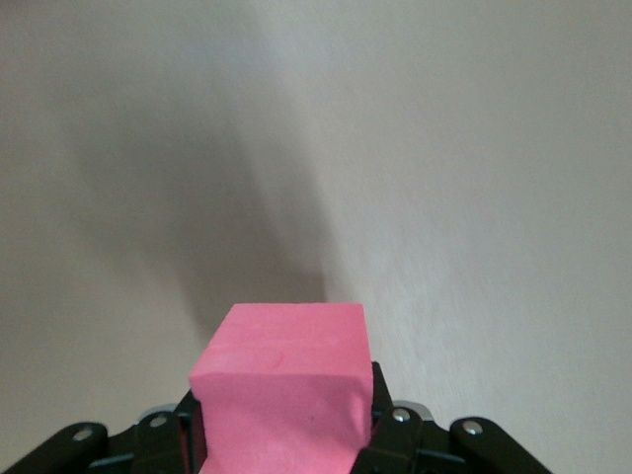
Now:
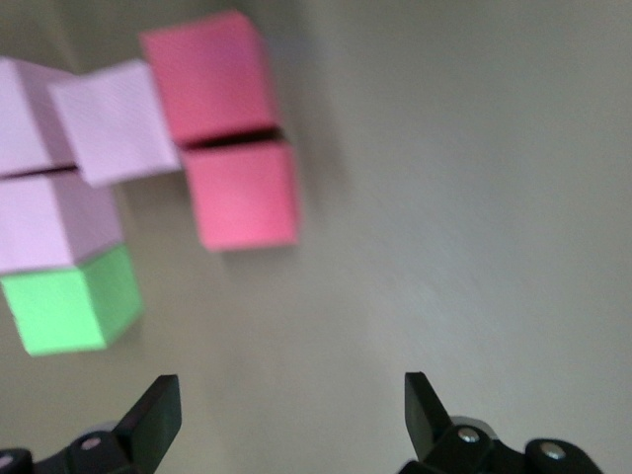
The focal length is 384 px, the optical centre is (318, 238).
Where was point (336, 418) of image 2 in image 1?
[188, 343]
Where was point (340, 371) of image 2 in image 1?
[180, 261]
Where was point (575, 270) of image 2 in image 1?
[475, 54]
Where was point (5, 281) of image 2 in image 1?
out of view
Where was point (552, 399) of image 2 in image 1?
[497, 260]
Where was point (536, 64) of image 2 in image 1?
out of view
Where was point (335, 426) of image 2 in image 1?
[189, 357]
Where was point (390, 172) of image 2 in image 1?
out of view
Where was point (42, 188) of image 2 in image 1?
out of view
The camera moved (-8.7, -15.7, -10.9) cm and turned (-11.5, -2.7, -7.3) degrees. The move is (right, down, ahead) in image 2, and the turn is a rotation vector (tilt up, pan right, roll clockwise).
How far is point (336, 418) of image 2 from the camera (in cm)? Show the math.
Match in image 1: (188, 343)
Lens distortion: small
Without the rotation = (188, 343) rotated by (11.5, 2.7, 7.3) degrees = (204, 247)
Shift in y = 247 - 418 = -171 px
Pixels from centre = 247 - 238 = 9 px
Depth = (focal length * move down - pixels from centre * move ahead) / shift = (384 * (-15.7) - 9 * (-10.9)) / (-171) = (-6028.8 - (-98.1)) / (-171) = -5930.7 / (-171) = 34.7 cm
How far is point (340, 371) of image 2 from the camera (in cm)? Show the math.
Match in image 1: (180, 261)
Lens distortion: small
Without the rotation = (180, 261) rotated by (11.5, 2.7, 7.3) degrees = (202, 167)
Shift in y = 167 - 371 = -204 px
Pixels from centre = 167 - 238 = -71 px
Depth = (focal length * move down - pixels from centre * move ahead) / shift = (384 * (-15.7) - (-71) * (-10.9)) / (-204) = (-6028.8 - 773.9) / (-204) = -6802.7 / (-204) = 33.3 cm
